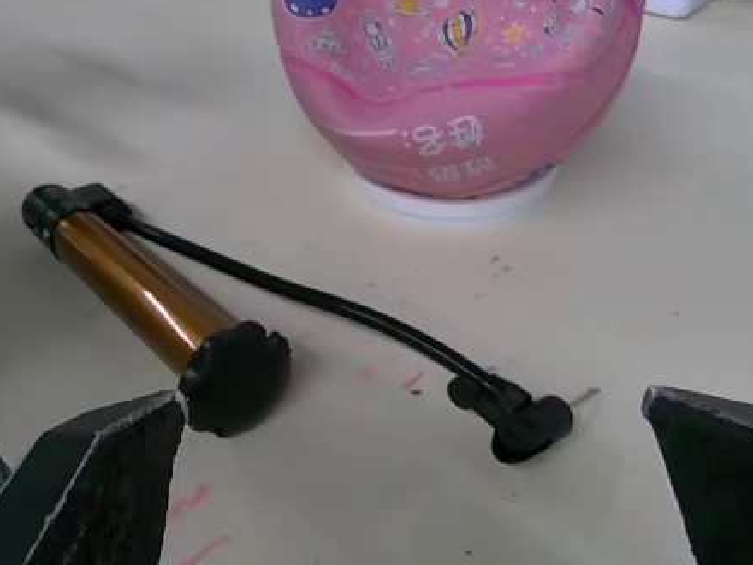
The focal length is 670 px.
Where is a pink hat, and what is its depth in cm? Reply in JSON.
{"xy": [456, 77], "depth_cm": 27.6}
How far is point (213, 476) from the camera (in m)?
0.248
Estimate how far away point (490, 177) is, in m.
0.304
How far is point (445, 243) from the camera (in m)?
0.331
